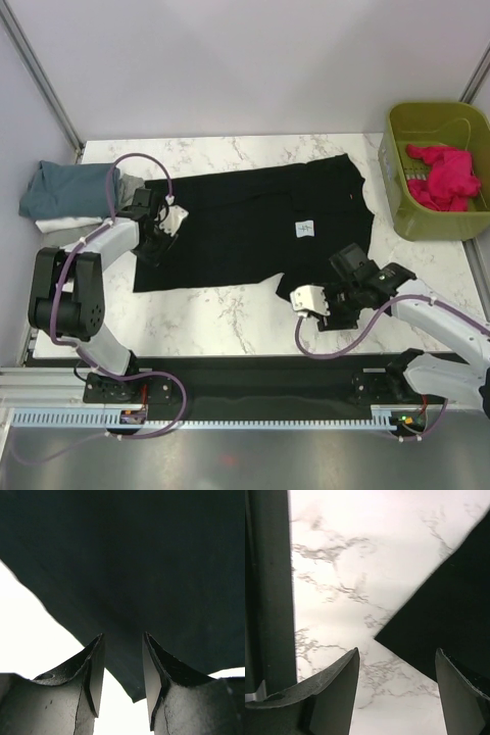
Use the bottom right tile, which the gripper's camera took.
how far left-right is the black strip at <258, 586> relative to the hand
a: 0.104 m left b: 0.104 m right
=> a
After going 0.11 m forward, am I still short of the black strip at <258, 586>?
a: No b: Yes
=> a
